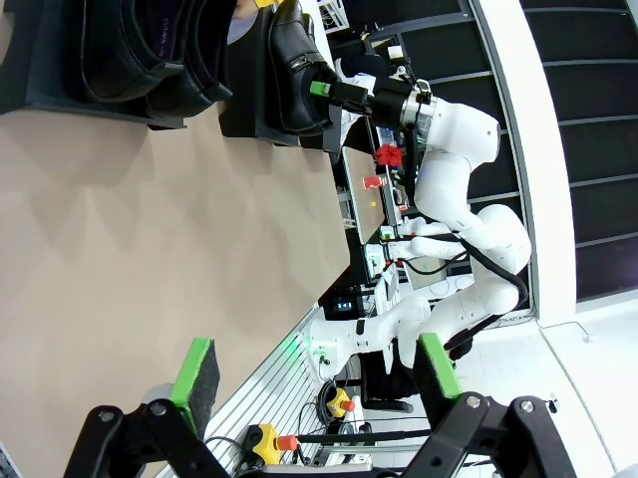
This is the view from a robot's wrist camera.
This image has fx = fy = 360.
I'm trying to tell which is farther from the camera, the spot at pixel (391, 87) or the spot at pixel (376, 246). Return JSON.
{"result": "spot at pixel (376, 246)"}
Now determine: the spot at pixel (387, 294) or the spot at pixel (495, 381), which is farther from the camera? Return JSON.
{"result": "spot at pixel (495, 381)"}
Say whether the spot at pixel (476, 102) is located less than 8.2 m from the camera that shot this. Return JSON.
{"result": true}
